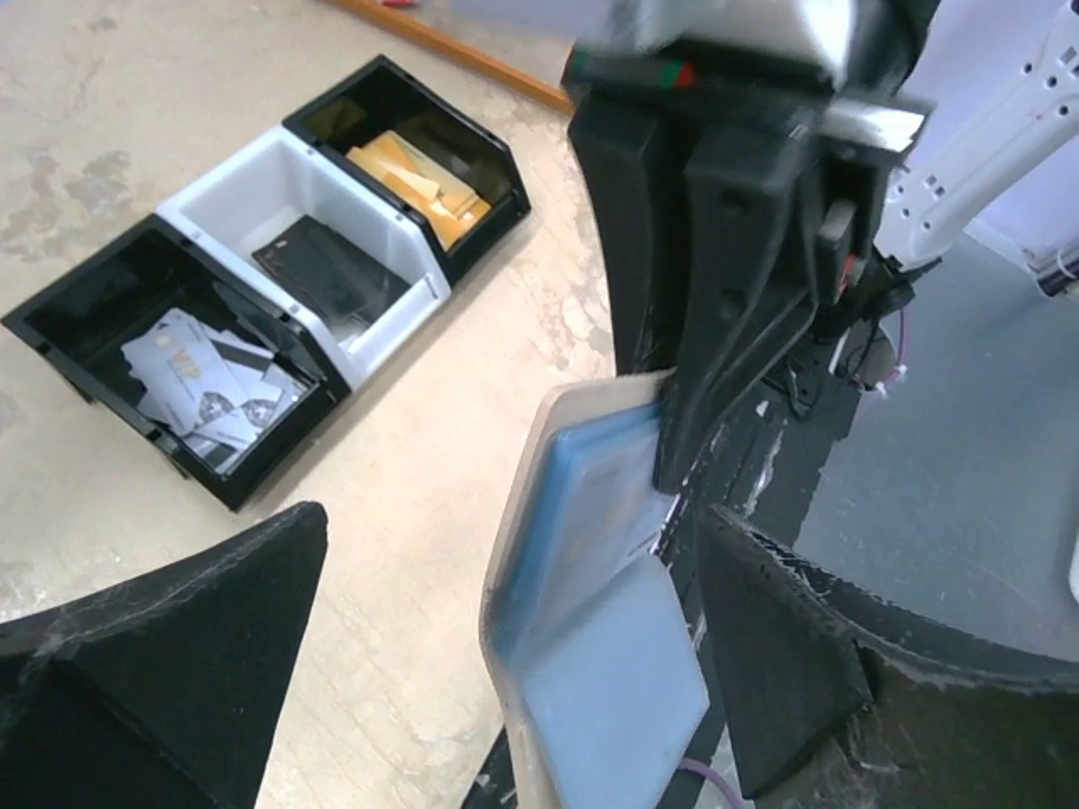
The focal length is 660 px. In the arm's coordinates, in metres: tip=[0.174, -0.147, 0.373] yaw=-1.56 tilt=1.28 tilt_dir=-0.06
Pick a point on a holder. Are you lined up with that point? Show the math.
Holder: pixel (590, 641)
Spot straight below the gripper: (497, 542)
Gap right in the picture ≈ 0.037 m
Gap up in the picture ≈ -0.019 m
Picture right, in the arm's axes = (cos(yaw), sin(yaw)) = (cos(-1.56), sin(-1.56)) = (0.011, -1.000)
Picture up, in the arm's axes = (-sin(yaw), cos(yaw)) = (1.000, 0.011)
Move = gap right × picture right + gap up × picture up = 0.037 × (0.011, -1.000) + (-0.019) × (1.000, 0.011) = (-0.019, -0.037) m
New position = tip + move = (0.174, -0.147) + (-0.019, -0.037) = (0.155, -0.184) m
Distance to move = √((-0.019)² + (-0.037)²) = 0.042 m
Lined up (within 0.02 m)? 0.042 ≥ 0.02, so no
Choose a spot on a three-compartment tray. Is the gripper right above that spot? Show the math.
Three-compartment tray: pixel (186, 253)
Spot straight below the gripper: (497, 542)
Gap right in the picture ≈ -0.189 m
Gap up in the picture ≈ 0.254 m
Picture right, in the arm's axes = (cos(yaw), sin(yaw)) = (cos(-1.56), sin(-1.56)) = (0.011, -1.000)
Picture up, in the arm's axes = (-sin(yaw), cos(yaw)) = (1.000, 0.011)
Move = gap right × picture right + gap up × picture up = -0.189 × (0.011, -1.000) + 0.254 × (1.000, 0.011) = (0.252, 0.192) m
New position = tip + move = (0.174, -0.147) + (0.252, 0.192) = (0.426, 0.045) m
Distance to move = √(0.252² + 0.192²) = 0.317 m
Lined up (within 0.02 m)? 0.317 ≥ 0.02, so no
